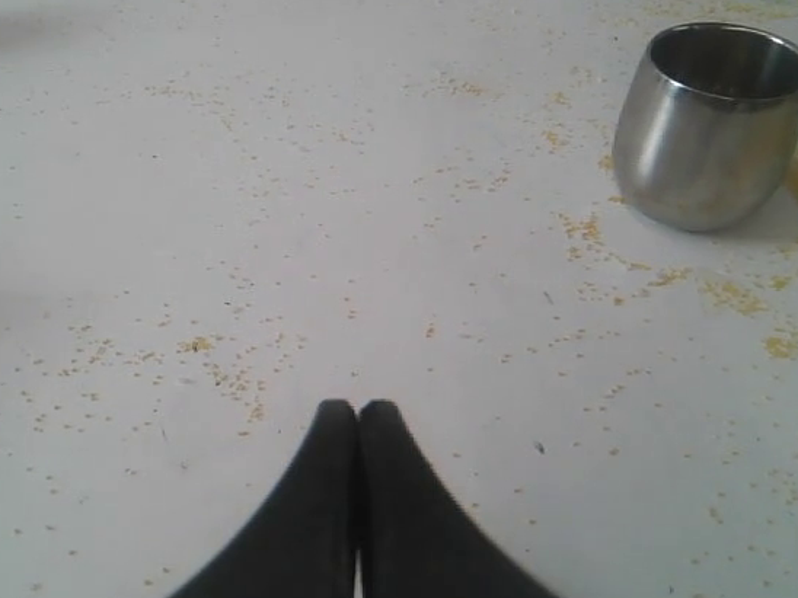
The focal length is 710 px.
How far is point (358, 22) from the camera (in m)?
0.52
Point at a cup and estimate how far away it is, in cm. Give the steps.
Position in the image: (718, 101)
Edge pixels: (676, 227), (742, 27)
Size in the image = sqrt((742 - 676)^2 + (227 - 27)^2) = 211 px
Physical size ≈ 9.3 cm
Distance from the camera = focal length * physical size / size in the image = 710 * 9.3 / 211 = 31.3 cm
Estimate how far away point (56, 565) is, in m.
0.24
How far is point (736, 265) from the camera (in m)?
0.33
